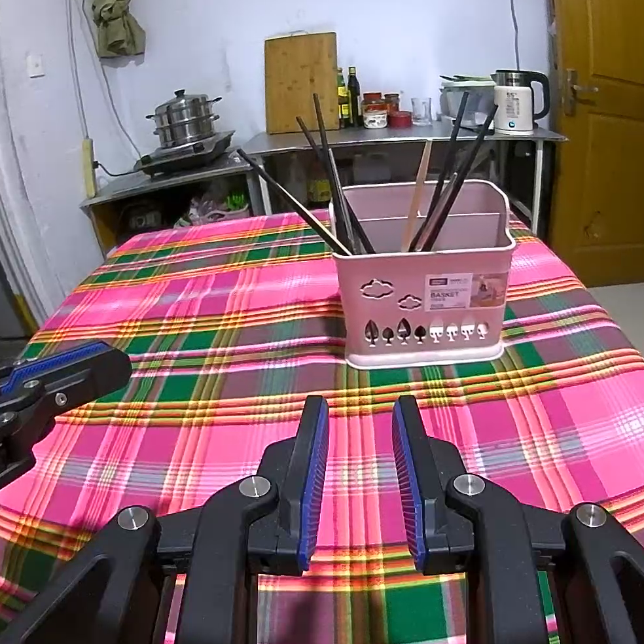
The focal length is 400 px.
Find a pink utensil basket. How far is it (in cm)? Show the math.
Location: (433, 307)
Edge pixels: (338, 278), (510, 268)
Apparent size = √((510 - 338)² + (278 - 268)²) = 172 px
True size ≈ 13.9 cm
Depth = focal length · true size / apparent size = 400 · 13.9 / 172 = 32.3 cm
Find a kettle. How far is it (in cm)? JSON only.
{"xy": [514, 95], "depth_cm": 116.7}
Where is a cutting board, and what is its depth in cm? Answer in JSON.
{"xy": [299, 62], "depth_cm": 145.3}
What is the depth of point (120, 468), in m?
0.275
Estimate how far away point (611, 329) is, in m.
0.360
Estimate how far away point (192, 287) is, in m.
0.523
